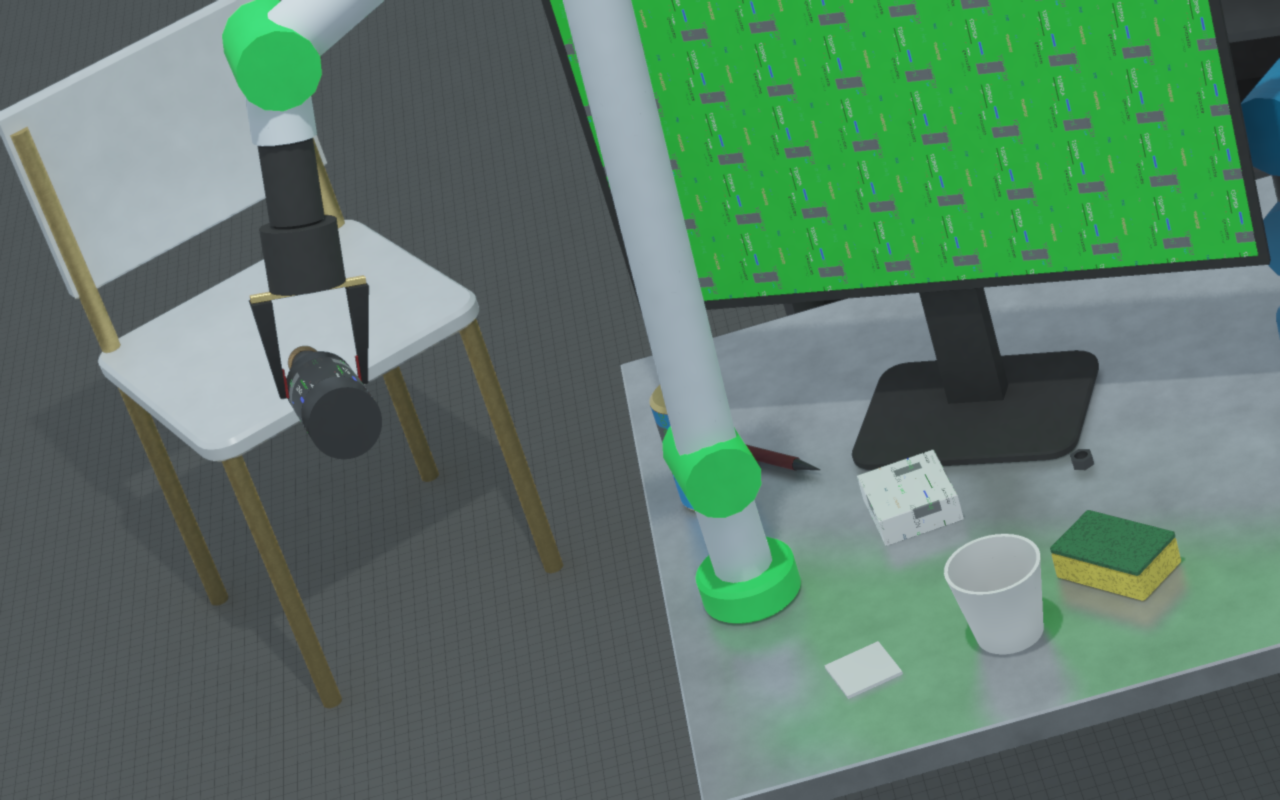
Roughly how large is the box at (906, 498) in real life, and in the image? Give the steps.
Real size: about 7.8 cm
Edge pixels: (869, 511), (950, 484)
Size in the image = sqrt((950 - 869)^2 + (511 - 484)^2) = 85 px
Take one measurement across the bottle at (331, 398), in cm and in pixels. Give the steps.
Real size: about 5.8 cm
Edge pixels: (299, 419), (360, 381)
Size in the image = sqrt((360 - 299)^2 + (419 - 381)^2) = 72 px
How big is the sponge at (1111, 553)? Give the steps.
Real size: about 10.2 cm
Edge pixels: (1059, 539), (1172, 570)
Size in the image = sqrt((1172 - 1059)^2 + (570 - 539)^2) = 117 px
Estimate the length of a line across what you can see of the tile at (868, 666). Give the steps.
Real size: about 5.3 cm
Edge pixels: (836, 682), (890, 657)
Size in the image = sqrt((890 - 836)^2 + (682 - 657)^2) = 60 px
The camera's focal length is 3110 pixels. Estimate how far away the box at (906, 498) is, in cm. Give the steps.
Depth = focal length * real size / size in the image = 3110 * 7.8 / 85 = 285.4 cm
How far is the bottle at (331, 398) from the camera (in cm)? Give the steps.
Depth = focal length * real size / size in the image = 3110 * 5.8 / 72 = 250.5 cm
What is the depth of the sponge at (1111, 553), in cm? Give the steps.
Depth = focal length * real size / size in the image = 3110 * 10.2 / 117 = 271.1 cm
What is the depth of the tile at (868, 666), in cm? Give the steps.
Depth = focal length * real size / size in the image = 3110 * 5.3 / 60 = 274.7 cm
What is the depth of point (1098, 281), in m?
3.115
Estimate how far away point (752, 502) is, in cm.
276.9
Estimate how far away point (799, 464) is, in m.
2.969
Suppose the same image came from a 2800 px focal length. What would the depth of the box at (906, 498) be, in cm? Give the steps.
Depth = focal length * real size / size in the image = 2800 * 7.8 / 85 = 256.9 cm
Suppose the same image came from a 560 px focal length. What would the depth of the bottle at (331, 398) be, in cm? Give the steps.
Depth = focal length * real size / size in the image = 560 * 5.8 / 72 = 45.1 cm
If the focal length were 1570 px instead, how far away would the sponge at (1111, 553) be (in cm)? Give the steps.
Depth = focal length * real size / size in the image = 1570 * 10.2 / 117 = 136.9 cm
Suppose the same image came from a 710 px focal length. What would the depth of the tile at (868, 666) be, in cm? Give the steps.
Depth = focal length * real size / size in the image = 710 * 5.3 / 60 = 62.7 cm
